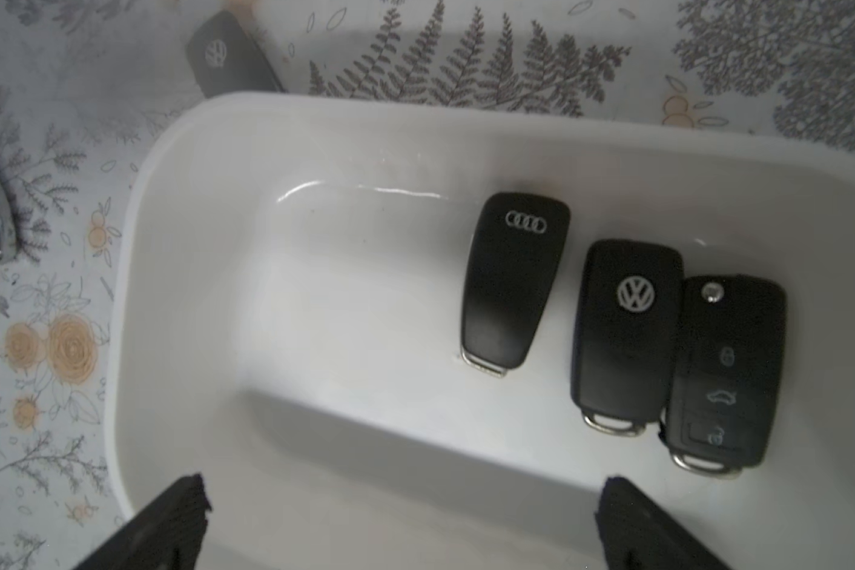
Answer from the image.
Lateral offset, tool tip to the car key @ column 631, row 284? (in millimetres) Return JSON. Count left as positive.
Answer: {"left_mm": -83}
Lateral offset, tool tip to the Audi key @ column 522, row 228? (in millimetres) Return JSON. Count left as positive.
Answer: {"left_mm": -46}
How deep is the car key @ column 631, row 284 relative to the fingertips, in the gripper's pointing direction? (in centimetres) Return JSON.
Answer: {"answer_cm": 6.8}
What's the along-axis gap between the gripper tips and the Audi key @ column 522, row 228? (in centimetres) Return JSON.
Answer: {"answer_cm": 8.5}
